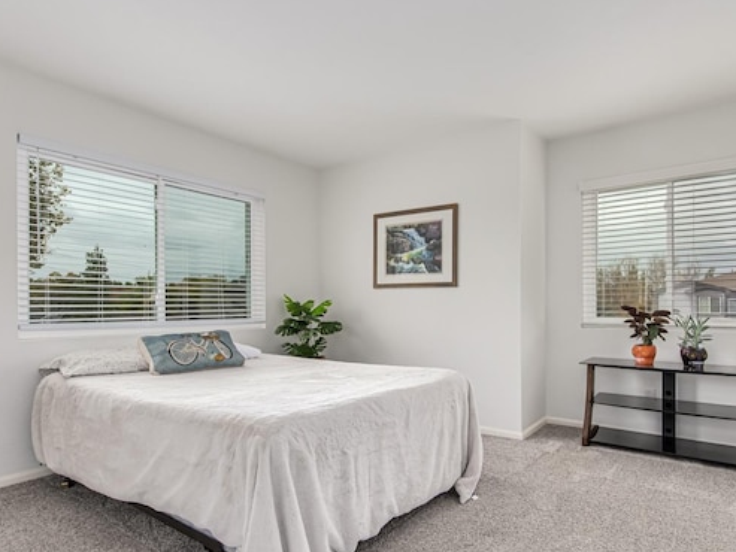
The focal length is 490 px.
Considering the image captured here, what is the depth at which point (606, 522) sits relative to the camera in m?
2.28

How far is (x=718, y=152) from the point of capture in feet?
11.6

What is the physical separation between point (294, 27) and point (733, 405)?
3.73 m

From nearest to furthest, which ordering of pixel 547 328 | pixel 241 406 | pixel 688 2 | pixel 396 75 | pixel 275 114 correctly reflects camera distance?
pixel 241 406
pixel 688 2
pixel 396 75
pixel 275 114
pixel 547 328

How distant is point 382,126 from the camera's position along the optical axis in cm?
388

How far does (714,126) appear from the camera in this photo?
3554 mm

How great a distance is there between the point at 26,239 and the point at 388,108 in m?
2.48

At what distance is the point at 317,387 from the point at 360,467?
0.53 m

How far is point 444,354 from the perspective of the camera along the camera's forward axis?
162 inches

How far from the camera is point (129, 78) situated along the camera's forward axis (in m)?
2.98

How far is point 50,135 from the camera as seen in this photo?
2968 millimetres

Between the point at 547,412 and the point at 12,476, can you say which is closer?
the point at 12,476

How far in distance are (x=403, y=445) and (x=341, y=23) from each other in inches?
81.3

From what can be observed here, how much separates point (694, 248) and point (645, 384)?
1076mm

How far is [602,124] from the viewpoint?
3.88 m

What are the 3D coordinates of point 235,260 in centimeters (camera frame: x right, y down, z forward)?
(-116, -13, 422)

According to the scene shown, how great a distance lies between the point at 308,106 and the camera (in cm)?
347

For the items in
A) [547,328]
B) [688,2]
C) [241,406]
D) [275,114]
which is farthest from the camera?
[547,328]

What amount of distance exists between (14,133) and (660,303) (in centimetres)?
451

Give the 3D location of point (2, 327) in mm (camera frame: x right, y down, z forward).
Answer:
(-2064, 291, 2711)

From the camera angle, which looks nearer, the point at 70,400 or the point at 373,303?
the point at 70,400

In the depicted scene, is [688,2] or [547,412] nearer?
[688,2]

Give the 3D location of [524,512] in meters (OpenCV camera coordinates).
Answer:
(0.77, 1.17, 2.39)
